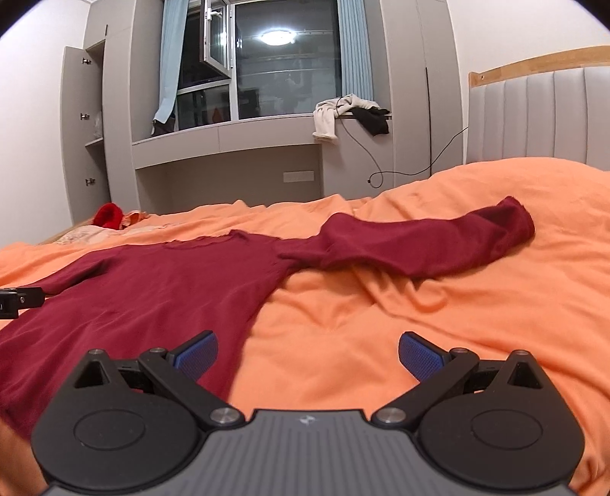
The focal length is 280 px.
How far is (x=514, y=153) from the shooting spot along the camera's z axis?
2.876ft

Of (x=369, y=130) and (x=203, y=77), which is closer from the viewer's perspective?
(x=369, y=130)

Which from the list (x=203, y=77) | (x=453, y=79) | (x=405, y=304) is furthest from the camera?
(x=203, y=77)

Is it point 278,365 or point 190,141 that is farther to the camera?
point 190,141

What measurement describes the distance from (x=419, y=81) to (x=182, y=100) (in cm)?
207.3

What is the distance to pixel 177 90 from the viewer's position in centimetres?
201.3

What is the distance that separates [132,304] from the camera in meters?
0.34

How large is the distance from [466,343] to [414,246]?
0.19 metres

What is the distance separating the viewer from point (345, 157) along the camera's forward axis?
171.8cm

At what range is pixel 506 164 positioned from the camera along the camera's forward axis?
425 millimetres

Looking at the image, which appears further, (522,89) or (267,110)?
(267,110)

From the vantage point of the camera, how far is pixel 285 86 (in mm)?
2266

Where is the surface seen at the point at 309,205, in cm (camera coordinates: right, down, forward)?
(0.0, -15.4, 71.5)

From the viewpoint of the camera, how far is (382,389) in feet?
0.74

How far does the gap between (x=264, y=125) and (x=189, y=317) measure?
1673 mm

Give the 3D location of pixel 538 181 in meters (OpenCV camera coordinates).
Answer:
(0.383, -0.143, 0.346)

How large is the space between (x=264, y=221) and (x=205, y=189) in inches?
76.43

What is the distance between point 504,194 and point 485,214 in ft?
0.25

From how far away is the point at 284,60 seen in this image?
2.16 meters

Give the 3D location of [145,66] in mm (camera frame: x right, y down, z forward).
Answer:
(-1342, -1629, 1592)

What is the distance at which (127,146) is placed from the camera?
5.388ft

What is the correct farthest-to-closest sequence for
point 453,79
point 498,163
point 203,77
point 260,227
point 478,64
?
point 203,77
point 453,79
point 478,64
point 260,227
point 498,163

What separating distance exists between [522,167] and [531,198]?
9.4 centimetres
